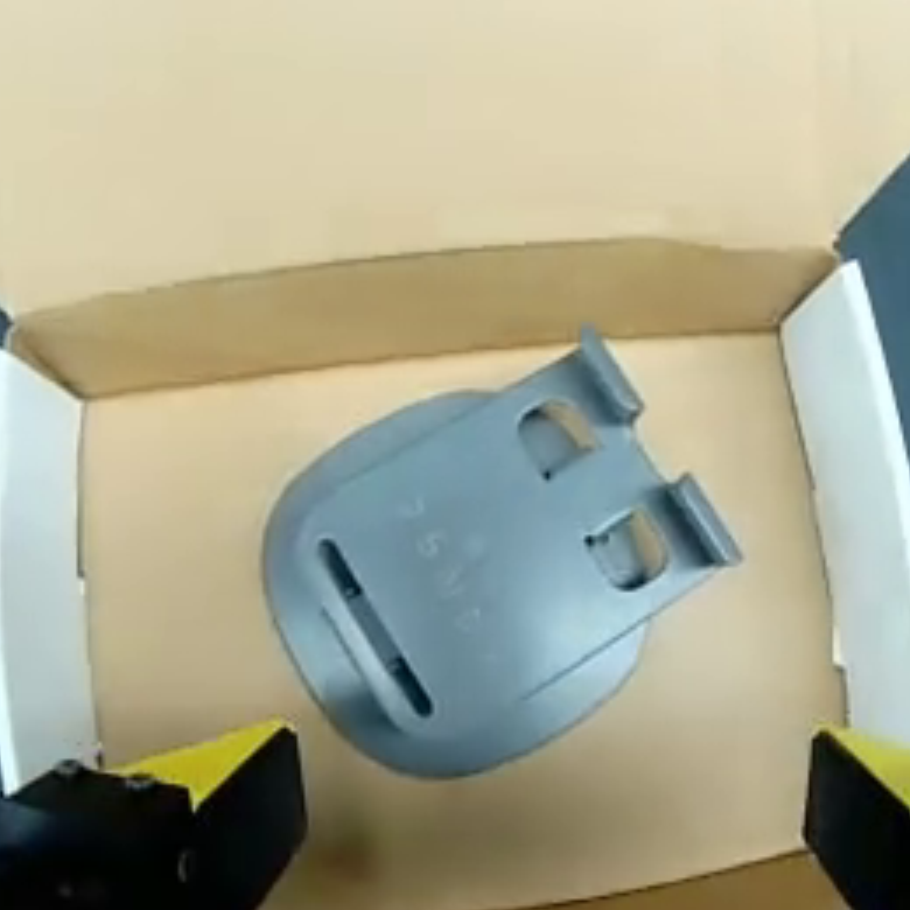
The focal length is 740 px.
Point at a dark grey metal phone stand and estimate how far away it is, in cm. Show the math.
Pixel: (470, 561)
Opposite edges: (305, 683), (648, 459)
Size in the image = sqrt((648 - 305)^2 + (683 - 459)^2) = 410 px
Actual size: about 9.0 cm
Depth = focal length * actual size / size in the image = 740 * 9.0 / 410 = 16.2 cm
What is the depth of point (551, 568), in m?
0.15
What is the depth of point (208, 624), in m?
0.16
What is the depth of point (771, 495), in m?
0.18
